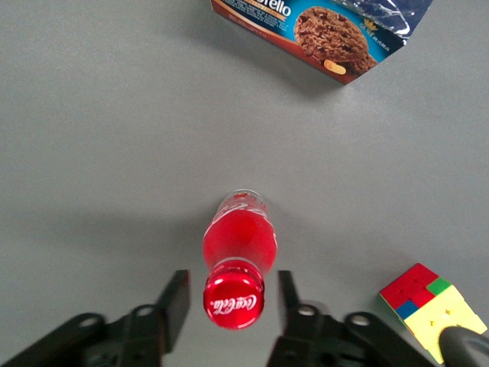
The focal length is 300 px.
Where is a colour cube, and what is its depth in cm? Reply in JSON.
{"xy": [428, 306], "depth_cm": 26.6}
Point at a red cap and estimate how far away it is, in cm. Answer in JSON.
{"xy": [234, 300], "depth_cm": 12.6}
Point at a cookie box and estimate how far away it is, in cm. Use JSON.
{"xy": [321, 30], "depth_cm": 23.0}
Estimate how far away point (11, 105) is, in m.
0.30
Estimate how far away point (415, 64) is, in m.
0.30
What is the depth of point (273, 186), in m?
0.31
